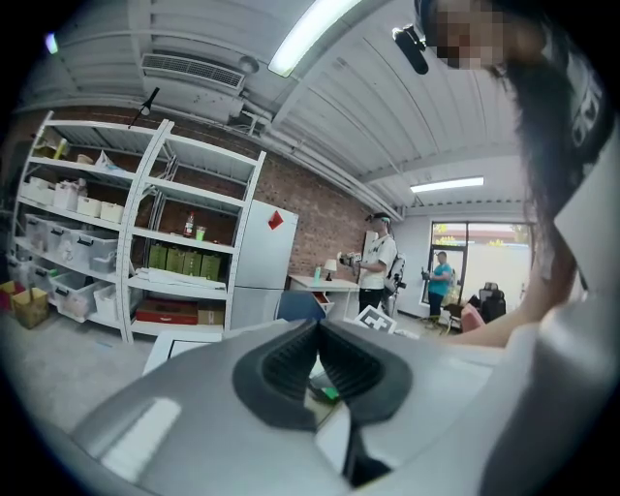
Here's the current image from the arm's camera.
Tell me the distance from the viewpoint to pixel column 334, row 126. around 1.71 m
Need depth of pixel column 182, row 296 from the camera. around 1.34 m
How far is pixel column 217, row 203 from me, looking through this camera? around 1.32 m
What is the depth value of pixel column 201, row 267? around 1.24 m
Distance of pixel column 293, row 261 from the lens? around 2.32 m
